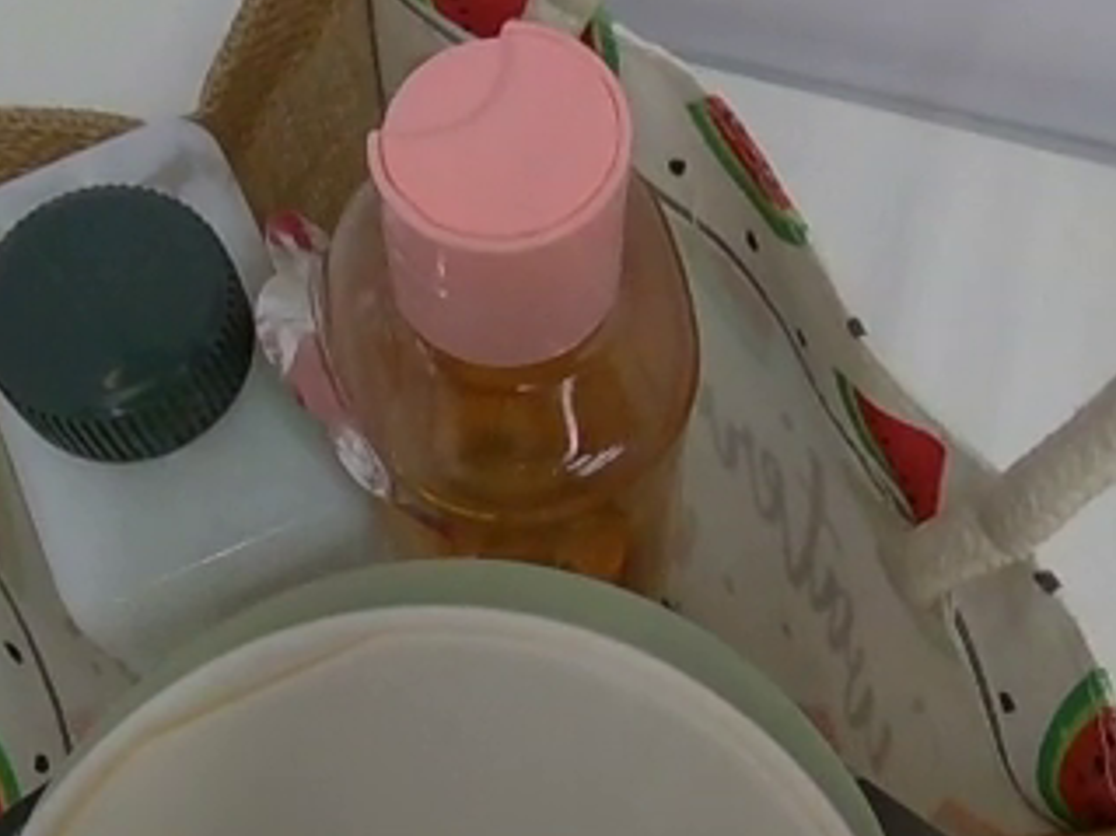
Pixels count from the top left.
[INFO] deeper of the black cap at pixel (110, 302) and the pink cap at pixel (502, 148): The black cap.
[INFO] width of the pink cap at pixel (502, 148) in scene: 2.8 centimeters.
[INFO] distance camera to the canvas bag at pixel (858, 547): 21.1 centimeters.
